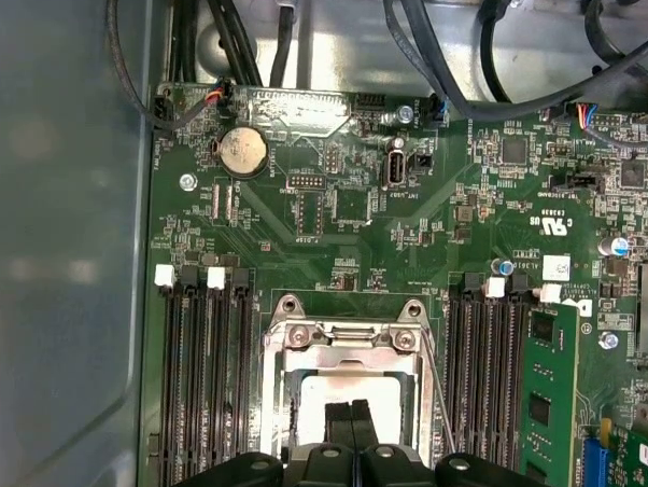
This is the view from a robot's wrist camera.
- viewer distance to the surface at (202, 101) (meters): 0.168
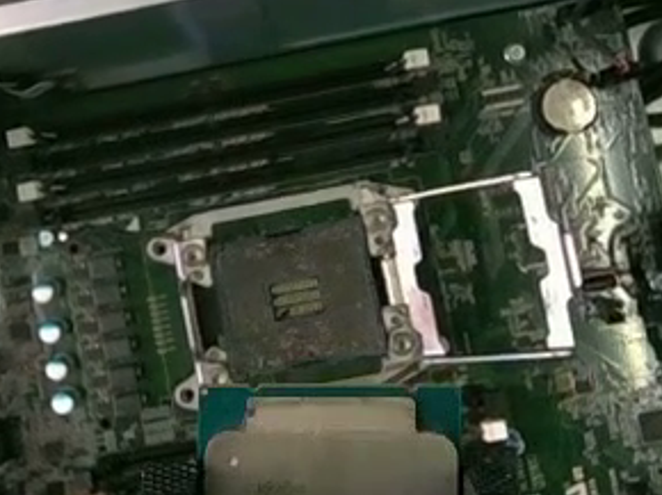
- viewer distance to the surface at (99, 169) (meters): 0.336
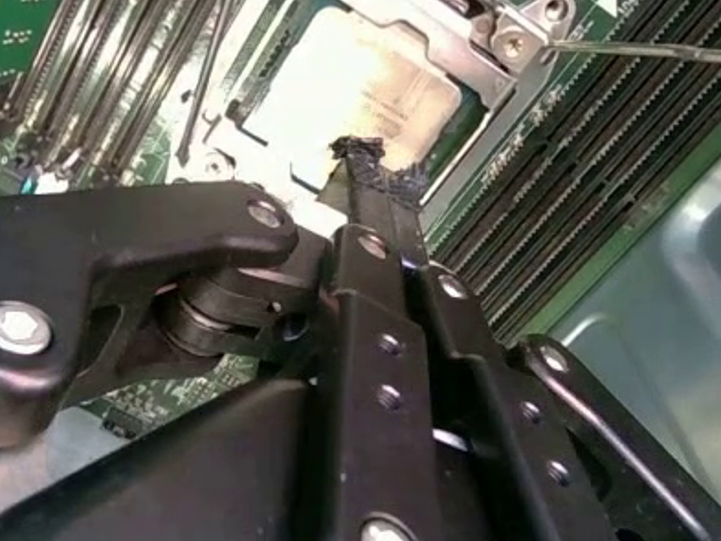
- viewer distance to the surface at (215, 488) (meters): 0.070
